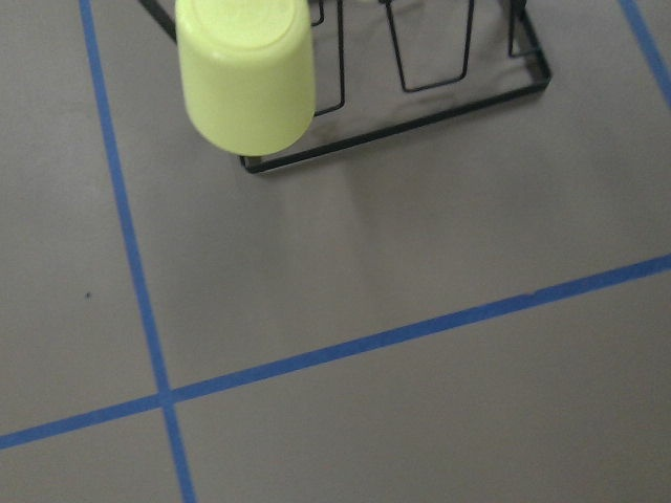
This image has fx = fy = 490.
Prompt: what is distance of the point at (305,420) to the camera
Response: about 34.1 centimetres

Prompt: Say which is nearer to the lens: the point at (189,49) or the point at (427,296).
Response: the point at (189,49)

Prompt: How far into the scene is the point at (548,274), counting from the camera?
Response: about 32.7 centimetres

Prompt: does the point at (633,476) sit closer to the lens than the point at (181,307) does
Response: yes

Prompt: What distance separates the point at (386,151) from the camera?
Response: about 35.7 centimetres

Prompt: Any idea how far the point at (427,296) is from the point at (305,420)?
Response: about 12.2 centimetres

